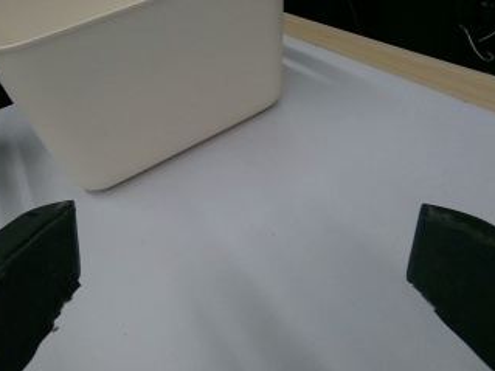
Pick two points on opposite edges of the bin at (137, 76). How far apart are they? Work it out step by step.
True size ≈ 24.3 cm
Edges: (10, 95), (278, 95)
Size in the image = 278 - 10 = 268 px
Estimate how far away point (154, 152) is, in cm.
31.1
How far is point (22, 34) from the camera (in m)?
0.349
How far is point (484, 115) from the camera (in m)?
0.301
